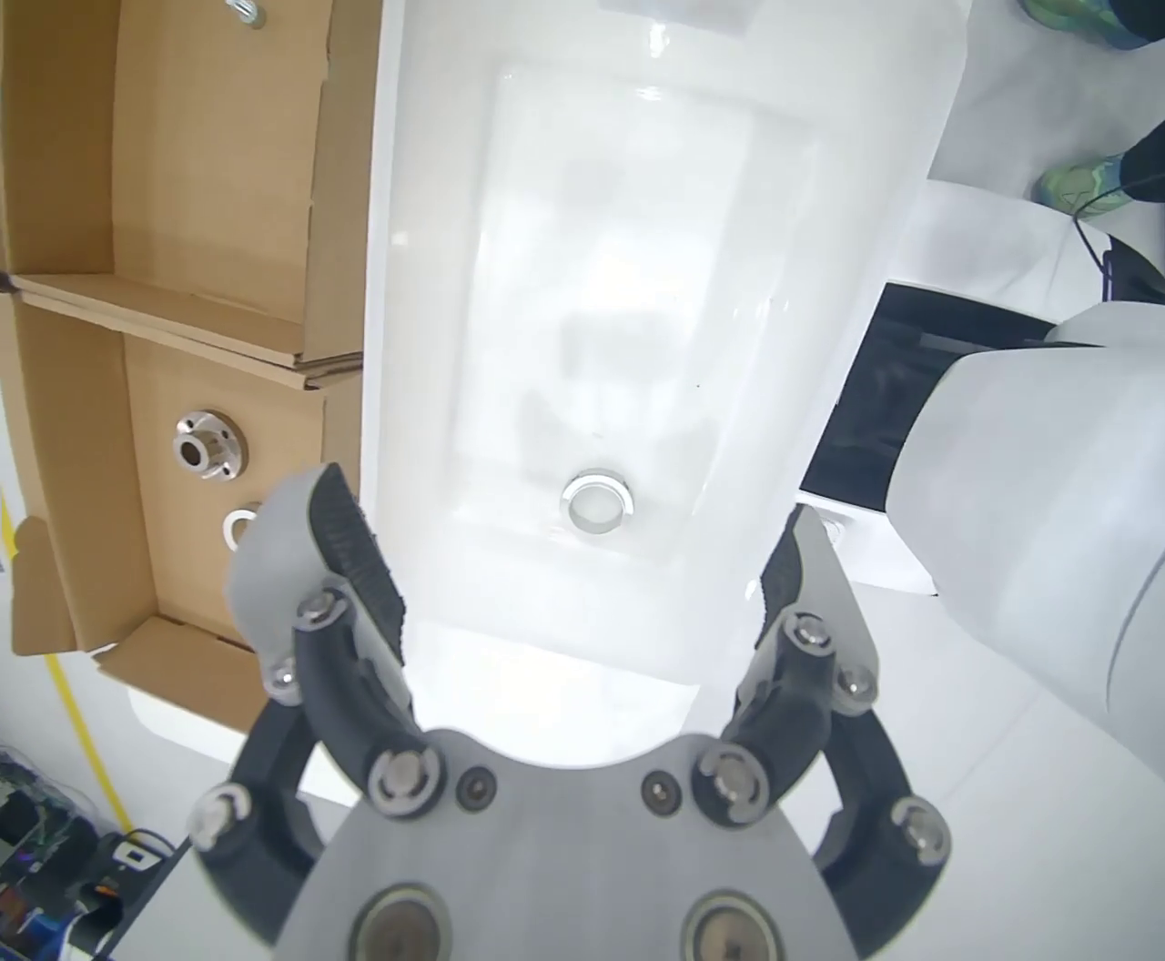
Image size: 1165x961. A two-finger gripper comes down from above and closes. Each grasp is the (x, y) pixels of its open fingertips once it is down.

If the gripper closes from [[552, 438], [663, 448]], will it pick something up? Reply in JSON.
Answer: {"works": false, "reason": "misses"}

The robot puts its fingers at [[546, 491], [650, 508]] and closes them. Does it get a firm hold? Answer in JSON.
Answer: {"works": true}

